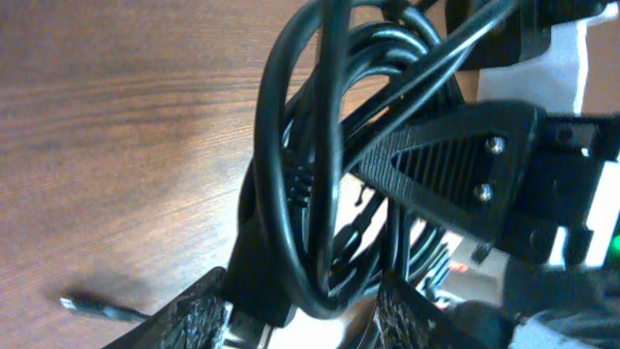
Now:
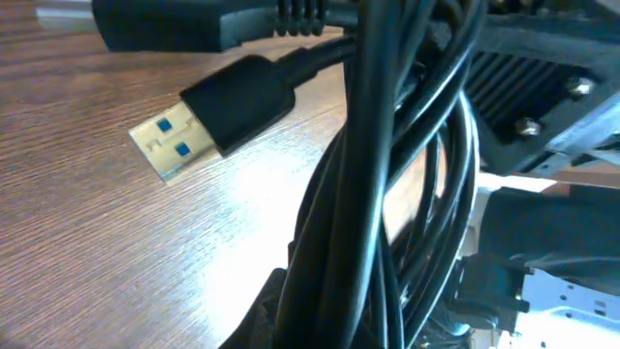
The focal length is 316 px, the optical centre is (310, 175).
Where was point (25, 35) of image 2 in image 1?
[82, 99]
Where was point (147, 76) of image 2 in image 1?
[166, 127]
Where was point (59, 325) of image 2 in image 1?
[74, 322]
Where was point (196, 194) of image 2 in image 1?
[197, 223]
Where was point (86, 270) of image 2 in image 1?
[101, 279]
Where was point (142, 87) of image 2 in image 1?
[161, 135]
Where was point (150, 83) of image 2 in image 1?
[168, 133]
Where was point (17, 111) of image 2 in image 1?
[69, 152]
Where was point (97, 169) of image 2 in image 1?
[119, 197]
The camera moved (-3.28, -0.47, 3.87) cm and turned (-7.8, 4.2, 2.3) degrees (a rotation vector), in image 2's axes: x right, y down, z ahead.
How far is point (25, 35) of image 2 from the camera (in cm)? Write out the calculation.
Same point in image 1: (82, 99)
Lens distortion: small
Without the rotation = (82, 99) rotated by (7.8, -4.2, -2.3) degrees = (29, 56)
Disparity in y = 56 - 35 = 21 px
Pixels from centre = 56 - 175 = -119 px
Depth = (focal length * move down - pixels from centre * move ahead) / disparity = (316 * (-0.47) - (-119) * 3.87) / 21 = (-148.52 - (-460.53)) / 21 = 312.01 / 21 = 14.9 cm
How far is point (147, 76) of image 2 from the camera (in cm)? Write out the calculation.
Same point in image 1: (166, 127)
Lens distortion: small
Without the rotation = (166, 127) rotated by (7.8, -4.2, -2.3) degrees = (129, 86)
Disparity in x = 129 - 147 = -18 px
Pixels from centre = 129 - 310 = -181 px
Depth = (focal length * move right - pixels from centre * move ahead) / disparity = (316 * (-3.28) - (-181) * 3.87) / (-18) = (-1036.48 - (-700.47)) / (-18) = -336.01 / (-18) = 18.7 cm
